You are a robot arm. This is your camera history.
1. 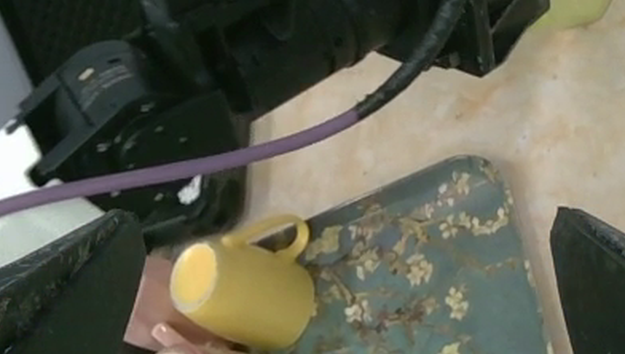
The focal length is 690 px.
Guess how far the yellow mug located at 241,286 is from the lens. 551 millimetres
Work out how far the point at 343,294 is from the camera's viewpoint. 589 millimetres
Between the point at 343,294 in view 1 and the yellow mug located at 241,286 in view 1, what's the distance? 91 millimetres
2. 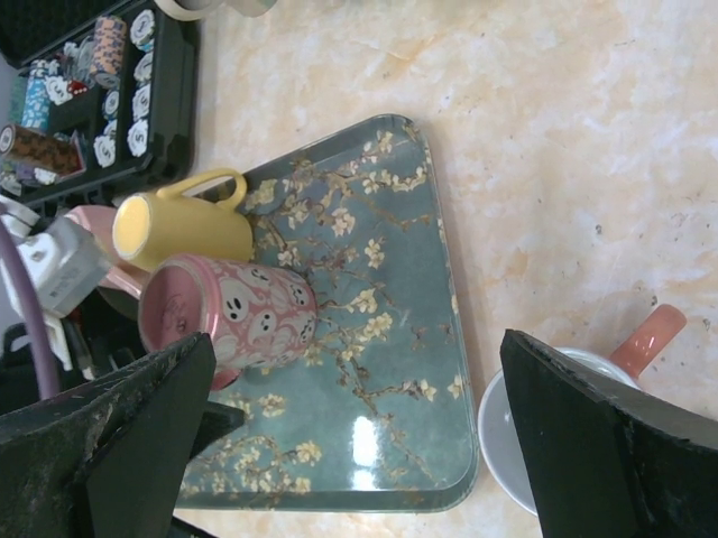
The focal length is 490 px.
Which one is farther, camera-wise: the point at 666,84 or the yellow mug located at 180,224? the yellow mug located at 180,224
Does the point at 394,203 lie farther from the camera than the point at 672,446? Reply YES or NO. YES
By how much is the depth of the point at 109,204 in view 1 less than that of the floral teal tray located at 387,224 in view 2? 81 millimetres
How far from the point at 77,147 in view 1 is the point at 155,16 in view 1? 66 millimetres
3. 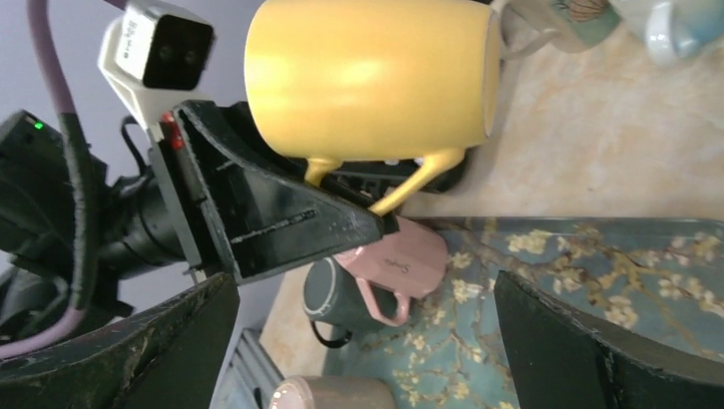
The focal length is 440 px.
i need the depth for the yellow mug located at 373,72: 173 millimetres
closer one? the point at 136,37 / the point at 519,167 the point at 136,37
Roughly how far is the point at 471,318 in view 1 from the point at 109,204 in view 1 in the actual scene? 296 millimetres
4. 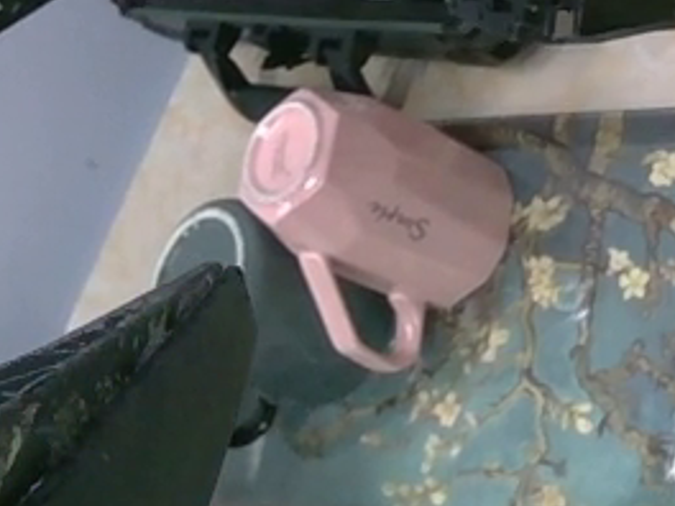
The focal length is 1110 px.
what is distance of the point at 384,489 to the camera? 554 millimetres
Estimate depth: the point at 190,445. 136 millimetres
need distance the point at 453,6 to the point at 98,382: 307 millimetres
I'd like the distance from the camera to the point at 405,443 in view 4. 552 millimetres
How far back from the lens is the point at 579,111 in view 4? 507 millimetres
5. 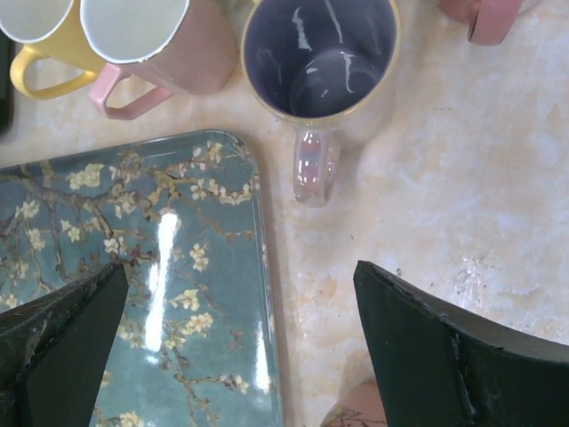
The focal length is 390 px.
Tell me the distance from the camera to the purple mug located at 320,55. 308 millimetres
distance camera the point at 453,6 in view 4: 397 millimetres
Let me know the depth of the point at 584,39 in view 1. 526 millimetres
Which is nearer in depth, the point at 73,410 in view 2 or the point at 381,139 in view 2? the point at 73,410 in view 2
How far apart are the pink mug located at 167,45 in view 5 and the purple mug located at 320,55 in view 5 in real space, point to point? 127 millimetres
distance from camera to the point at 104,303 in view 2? 349 millimetres
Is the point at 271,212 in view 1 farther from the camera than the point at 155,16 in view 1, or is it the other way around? the point at 271,212 in view 1
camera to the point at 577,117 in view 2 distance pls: 335 millimetres
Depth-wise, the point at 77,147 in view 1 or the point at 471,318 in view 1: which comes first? the point at 77,147 in view 1
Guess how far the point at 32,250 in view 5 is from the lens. 383 millimetres
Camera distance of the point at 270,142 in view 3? 205 millimetres
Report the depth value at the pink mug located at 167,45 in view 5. 233 millimetres
